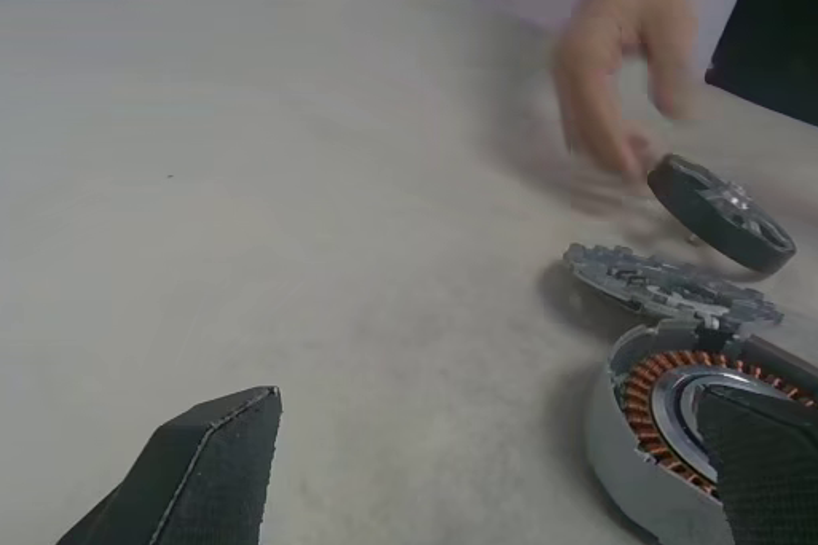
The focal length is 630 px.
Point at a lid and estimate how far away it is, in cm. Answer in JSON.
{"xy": [660, 289], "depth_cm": 24.8}
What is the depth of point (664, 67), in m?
0.32
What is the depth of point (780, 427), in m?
0.08
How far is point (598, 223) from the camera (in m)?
0.33
